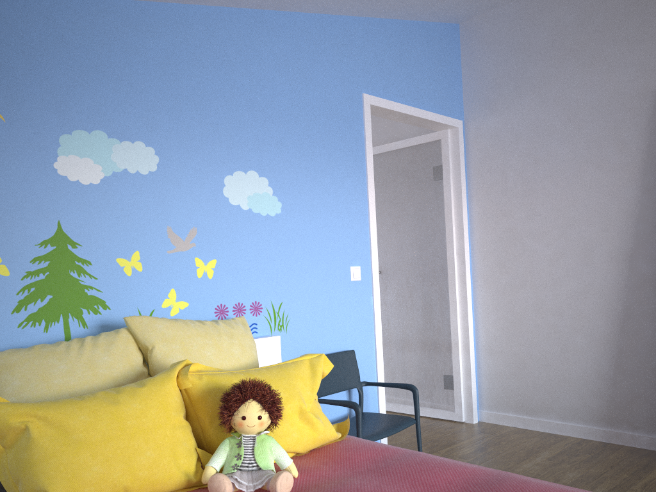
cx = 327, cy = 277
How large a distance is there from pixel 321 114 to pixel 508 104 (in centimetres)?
147

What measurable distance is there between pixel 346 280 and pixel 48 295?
5.11ft

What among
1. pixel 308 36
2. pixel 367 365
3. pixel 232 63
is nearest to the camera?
pixel 232 63

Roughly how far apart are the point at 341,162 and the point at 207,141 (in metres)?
0.86

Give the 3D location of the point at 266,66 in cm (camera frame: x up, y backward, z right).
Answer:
(104, -280, -31)

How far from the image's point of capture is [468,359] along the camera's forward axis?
13.0 ft

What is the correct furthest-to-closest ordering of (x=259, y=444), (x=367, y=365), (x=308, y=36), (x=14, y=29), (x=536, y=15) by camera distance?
1. (x=536, y=15)
2. (x=367, y=365)
3. (x=308, y=36)
4. (x=14, y=29)
5. (x=259, y=444)

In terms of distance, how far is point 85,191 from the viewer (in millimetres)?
2172

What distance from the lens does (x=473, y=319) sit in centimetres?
402

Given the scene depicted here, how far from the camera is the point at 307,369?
2117 millimetres

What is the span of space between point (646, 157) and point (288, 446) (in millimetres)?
2645

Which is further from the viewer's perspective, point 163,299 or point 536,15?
point 536,15

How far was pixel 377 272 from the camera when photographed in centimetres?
331

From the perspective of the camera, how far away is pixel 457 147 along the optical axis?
13.0ft

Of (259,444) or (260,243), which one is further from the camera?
(260,243)

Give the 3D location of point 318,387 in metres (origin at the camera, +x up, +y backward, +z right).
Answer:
(-0.40, -2.06, -0.04)

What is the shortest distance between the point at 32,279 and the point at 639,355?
313 cm

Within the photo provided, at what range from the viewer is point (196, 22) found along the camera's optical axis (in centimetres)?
254

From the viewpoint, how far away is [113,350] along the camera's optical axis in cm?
194

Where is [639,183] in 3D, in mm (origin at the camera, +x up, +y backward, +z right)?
(533, -3227, 1770)

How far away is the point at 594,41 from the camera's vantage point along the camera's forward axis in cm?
337

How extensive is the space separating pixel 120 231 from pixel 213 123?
2.22 feet

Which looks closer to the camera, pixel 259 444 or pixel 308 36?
pixel 259 444
